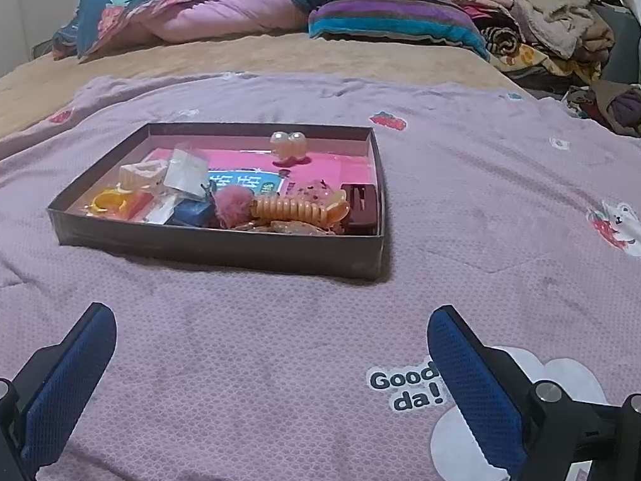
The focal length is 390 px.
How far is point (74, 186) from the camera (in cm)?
36.9
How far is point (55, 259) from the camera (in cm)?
31.4
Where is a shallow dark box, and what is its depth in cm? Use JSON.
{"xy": [343, 255], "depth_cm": 28.0}
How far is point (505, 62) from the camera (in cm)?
136.7
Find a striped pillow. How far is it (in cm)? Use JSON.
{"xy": [374, 11], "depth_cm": 115.2}
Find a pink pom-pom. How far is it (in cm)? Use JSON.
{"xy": [234, 198], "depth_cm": 32.3}
